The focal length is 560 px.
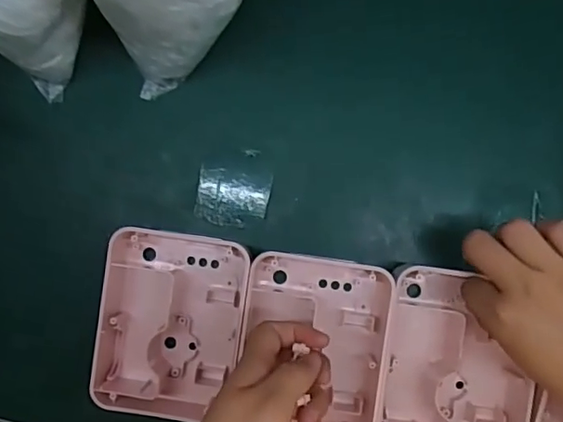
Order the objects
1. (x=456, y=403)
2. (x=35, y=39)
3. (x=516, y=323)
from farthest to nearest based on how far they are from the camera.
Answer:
1. (x=456, y=403)
2. (x=35, y=39)
3. (x=516, y=323)

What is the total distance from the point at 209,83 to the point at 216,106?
1.8 centimetres

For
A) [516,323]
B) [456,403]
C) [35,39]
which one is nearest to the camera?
[516,323]

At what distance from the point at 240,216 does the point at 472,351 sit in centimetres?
19.7

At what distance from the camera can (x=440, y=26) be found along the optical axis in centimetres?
42.4

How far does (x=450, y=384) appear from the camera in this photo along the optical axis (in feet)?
1.318

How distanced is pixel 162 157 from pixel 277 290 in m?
0.132

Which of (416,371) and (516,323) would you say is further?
(416,371)

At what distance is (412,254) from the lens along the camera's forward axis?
417 mm

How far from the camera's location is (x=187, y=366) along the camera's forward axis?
404 mm

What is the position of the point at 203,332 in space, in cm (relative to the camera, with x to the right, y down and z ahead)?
(-5.8, 9.0, 40.8)

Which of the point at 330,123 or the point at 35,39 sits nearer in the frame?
the point at 35,39

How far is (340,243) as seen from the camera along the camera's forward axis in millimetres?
419

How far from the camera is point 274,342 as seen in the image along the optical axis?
1.033ft

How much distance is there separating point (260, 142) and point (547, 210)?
0.212 metres

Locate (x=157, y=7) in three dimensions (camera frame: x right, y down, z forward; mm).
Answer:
(-72, -117, 327)

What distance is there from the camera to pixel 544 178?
0.409 m

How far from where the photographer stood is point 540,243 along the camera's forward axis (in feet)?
1.072

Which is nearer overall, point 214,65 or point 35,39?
point 35,39

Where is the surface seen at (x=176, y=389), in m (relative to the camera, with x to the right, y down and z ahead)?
(-0.078, 0.131, 0.399)

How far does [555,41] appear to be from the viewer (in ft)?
1.337

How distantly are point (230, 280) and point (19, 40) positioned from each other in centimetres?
21.2

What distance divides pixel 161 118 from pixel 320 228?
0.145 metres
